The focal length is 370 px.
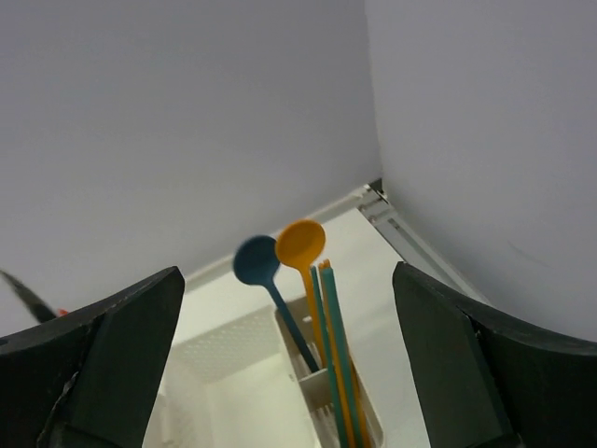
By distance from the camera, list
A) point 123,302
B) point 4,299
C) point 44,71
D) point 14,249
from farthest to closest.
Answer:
point 4,299
point 14,249
point 44,71
point 123,302

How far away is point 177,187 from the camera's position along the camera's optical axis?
18.21 inches

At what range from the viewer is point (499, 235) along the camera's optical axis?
37.7cm

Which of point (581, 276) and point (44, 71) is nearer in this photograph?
point (581, 276)

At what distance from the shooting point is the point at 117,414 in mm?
97

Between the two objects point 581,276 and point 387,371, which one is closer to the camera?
point 581,276

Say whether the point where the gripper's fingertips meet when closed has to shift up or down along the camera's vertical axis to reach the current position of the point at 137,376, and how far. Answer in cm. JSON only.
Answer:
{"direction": "down", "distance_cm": 2.5}

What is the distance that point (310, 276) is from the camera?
0.968 feet

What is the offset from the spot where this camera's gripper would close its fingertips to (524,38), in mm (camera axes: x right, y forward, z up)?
(158, 99, 147)

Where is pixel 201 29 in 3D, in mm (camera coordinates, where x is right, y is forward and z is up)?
(-97, 360, 194)

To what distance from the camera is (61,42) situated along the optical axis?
0.318 m

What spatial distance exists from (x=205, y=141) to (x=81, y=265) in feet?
0.763

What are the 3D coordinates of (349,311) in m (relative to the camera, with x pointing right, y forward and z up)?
(0.060, 0.449, -0.103)

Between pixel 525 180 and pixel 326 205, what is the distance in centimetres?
32.0

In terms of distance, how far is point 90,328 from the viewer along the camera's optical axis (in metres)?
0.087

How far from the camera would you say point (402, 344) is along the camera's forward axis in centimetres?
40.7

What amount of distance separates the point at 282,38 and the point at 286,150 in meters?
0.142

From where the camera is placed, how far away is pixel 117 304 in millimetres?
102

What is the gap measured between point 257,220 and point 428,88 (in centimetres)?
29.5

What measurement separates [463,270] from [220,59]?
38.0 cm

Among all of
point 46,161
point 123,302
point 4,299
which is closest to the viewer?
point 123,302

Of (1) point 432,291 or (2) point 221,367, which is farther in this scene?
(2) point 221,367

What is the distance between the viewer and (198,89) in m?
0.397

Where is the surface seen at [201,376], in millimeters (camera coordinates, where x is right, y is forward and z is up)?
(-108, 401, -164)

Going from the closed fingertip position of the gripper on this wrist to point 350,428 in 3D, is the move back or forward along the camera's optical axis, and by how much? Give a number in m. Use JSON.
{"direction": "forward", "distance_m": 0.102}

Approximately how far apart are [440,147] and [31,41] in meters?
0.401

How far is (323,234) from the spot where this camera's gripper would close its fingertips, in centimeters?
14.1
